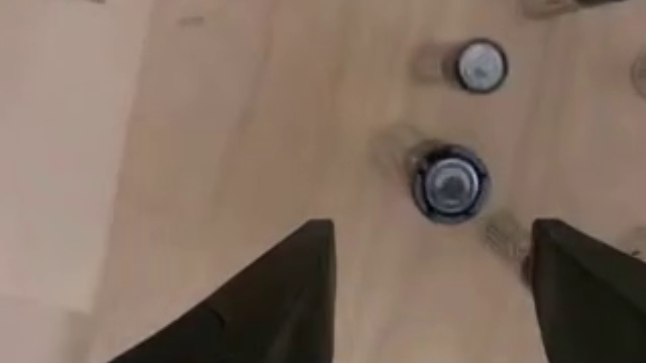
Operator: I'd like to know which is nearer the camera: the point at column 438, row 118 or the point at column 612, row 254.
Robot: The point at column 612, row 254.
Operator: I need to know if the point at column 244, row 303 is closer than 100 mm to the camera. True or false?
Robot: True.
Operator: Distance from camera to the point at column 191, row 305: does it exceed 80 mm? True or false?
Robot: True.
